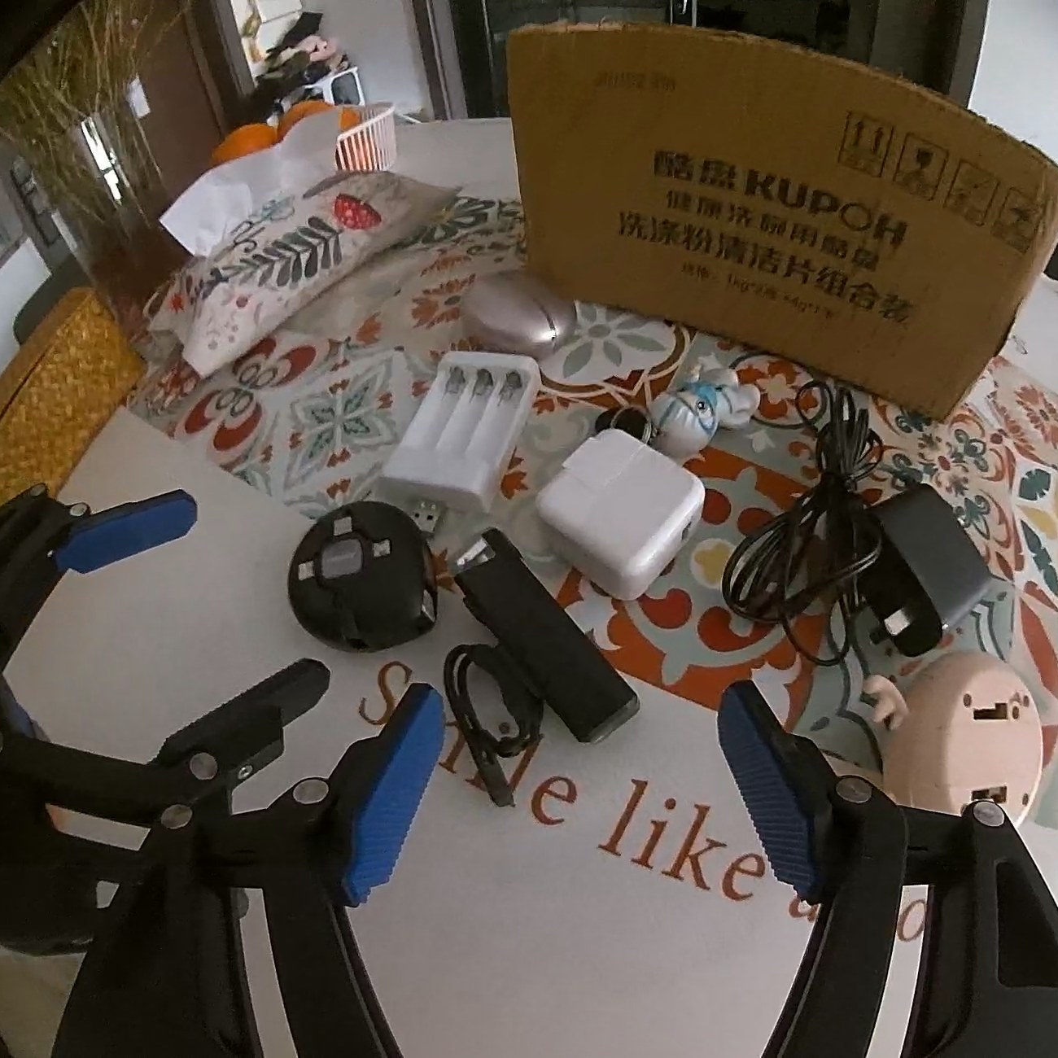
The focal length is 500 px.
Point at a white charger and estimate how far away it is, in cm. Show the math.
Pixel: (619, 509)
Endpoints: (563, 464), (677, 554)
Apparent size = √((677 - 563)² + (554 - 464)²) = 145 px
Physical size ≈ 4.7 cm
Depth = focal length · physical size / apparent size = 500 · 4.7 / 145 = 16.2 cm
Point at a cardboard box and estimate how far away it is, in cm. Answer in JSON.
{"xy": [809, 207], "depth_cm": 14.2}
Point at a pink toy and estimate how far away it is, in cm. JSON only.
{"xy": [968, 729], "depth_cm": 10.8}
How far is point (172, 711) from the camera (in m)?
0.160
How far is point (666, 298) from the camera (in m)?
0.217
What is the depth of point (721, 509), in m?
0.187
